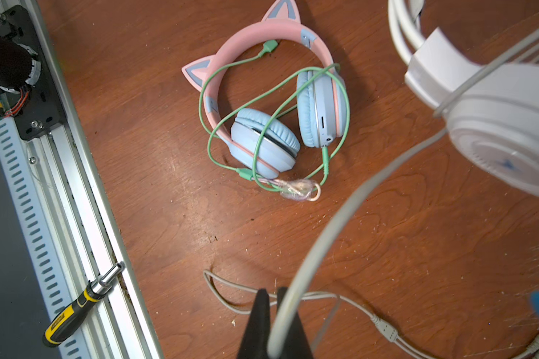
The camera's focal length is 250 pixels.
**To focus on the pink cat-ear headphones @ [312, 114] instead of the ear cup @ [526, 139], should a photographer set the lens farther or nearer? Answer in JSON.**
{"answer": "farther"}

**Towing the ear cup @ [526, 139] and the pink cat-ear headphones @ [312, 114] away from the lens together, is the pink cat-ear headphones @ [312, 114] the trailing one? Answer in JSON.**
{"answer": "no"}

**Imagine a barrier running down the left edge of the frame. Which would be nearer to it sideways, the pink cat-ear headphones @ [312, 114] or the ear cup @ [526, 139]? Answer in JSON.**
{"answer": "the pink cat-ear headphones"}

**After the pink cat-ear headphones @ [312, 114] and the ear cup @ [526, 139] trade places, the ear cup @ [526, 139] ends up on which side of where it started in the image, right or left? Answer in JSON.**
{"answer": "left"}

